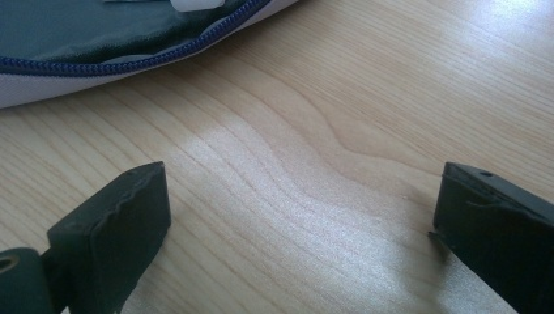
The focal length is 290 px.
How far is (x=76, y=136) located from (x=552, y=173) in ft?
0.604

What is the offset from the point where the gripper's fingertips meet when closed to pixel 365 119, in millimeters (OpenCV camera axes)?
(28, -22, 4)

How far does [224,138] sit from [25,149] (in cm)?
7.8

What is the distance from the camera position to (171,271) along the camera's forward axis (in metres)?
0.091

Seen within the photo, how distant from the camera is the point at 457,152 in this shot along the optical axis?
110 millimetres

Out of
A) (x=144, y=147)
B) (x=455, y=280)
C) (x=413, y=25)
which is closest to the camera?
(x=455, y=280)

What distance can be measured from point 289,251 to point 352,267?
2.1 cm

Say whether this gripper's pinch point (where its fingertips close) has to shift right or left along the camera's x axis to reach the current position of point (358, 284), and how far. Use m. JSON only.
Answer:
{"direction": "right", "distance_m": 0.017}

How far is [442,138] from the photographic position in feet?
0.369

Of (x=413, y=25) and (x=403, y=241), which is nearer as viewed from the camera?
(x=403, y=241)

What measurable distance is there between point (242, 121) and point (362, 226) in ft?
0.201

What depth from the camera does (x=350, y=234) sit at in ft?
0.314

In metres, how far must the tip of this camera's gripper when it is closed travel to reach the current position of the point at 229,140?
0.030

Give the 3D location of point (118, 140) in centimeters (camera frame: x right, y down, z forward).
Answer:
(-6.3, -0.6, 11.3)

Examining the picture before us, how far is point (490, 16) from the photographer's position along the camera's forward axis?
14.5 cm

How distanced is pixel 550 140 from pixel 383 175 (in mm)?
70

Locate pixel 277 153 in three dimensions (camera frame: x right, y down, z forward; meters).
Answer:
(0.000, -0.001, 0.110)

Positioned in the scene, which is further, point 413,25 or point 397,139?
point 413,25

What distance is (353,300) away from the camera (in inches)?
3.41

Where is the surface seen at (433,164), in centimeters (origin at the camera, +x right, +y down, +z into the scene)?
(5.9, 0.3, 10.7)

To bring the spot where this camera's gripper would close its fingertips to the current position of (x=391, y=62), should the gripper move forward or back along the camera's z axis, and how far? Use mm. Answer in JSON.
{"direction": "forward", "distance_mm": 19}

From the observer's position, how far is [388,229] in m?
0.096

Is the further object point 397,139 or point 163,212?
point 397,139

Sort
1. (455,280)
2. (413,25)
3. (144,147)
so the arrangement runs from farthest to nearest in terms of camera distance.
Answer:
(413,25), (144,147), (455,280)

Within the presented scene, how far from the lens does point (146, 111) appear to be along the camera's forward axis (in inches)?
4.69

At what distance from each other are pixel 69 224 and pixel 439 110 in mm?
130

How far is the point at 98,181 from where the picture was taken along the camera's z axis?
0.105m
